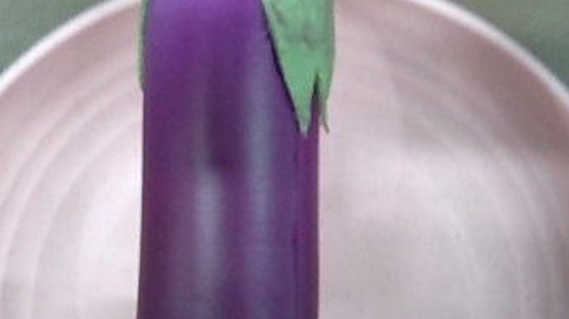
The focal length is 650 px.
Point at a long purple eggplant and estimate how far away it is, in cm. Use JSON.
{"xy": [236, 17], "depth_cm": 9.9}
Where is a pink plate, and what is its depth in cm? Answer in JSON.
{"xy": [491, 294], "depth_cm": 18.7}
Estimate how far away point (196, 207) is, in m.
0.102
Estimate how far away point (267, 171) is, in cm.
10.2
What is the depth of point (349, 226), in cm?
18.7
